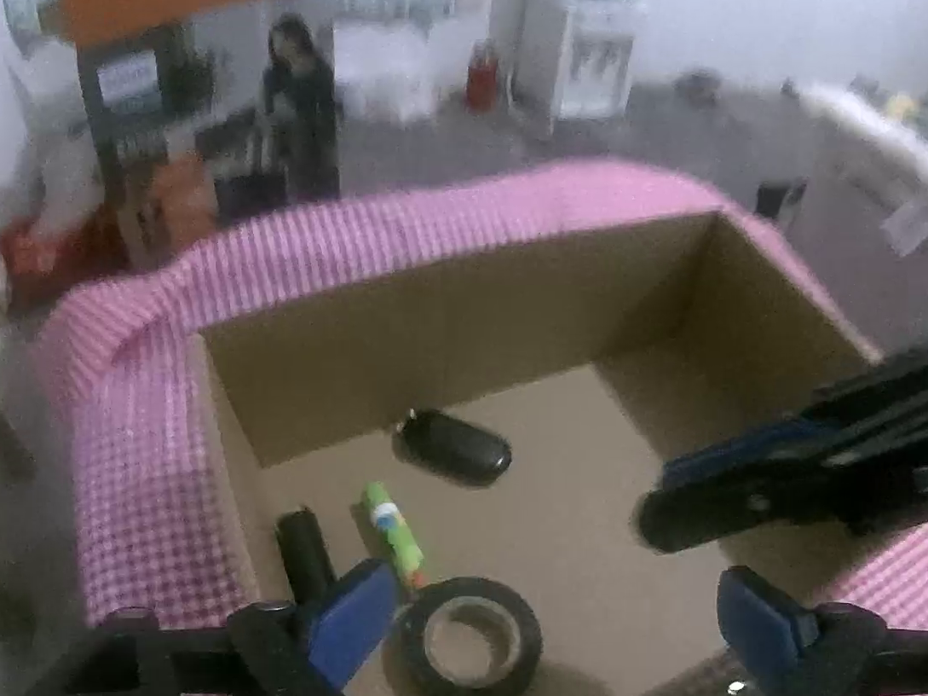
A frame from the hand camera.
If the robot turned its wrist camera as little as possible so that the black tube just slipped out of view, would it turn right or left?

right

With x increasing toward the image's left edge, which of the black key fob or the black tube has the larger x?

the black tube

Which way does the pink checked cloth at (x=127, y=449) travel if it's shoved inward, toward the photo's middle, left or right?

right

